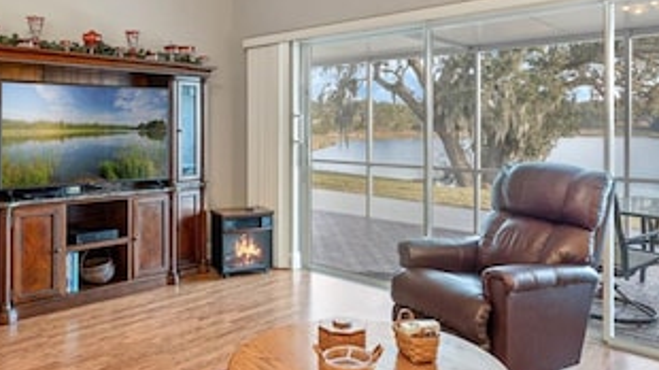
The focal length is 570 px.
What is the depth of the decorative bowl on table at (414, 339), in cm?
202.3
